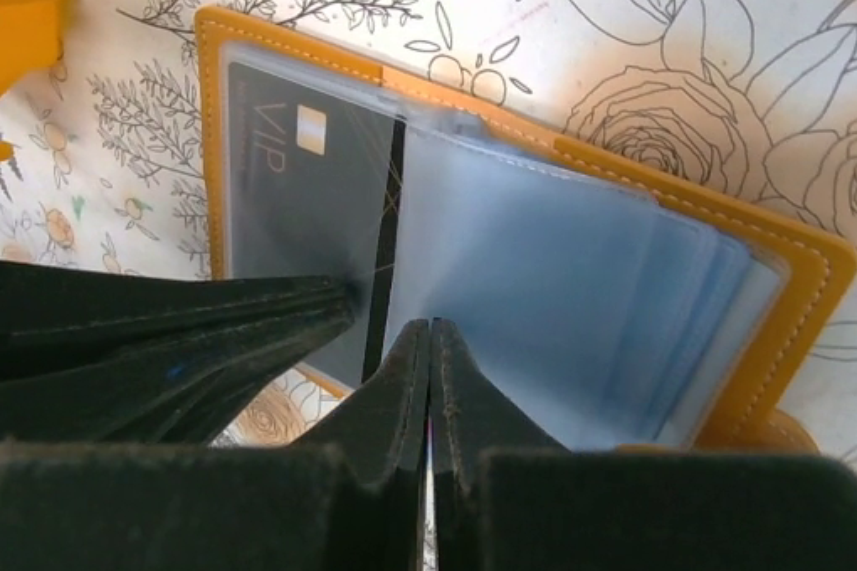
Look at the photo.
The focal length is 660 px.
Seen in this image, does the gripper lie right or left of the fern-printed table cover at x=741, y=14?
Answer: Left
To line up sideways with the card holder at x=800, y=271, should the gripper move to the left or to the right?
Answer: Right
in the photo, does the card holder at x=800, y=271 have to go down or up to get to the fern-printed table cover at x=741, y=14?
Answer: Up
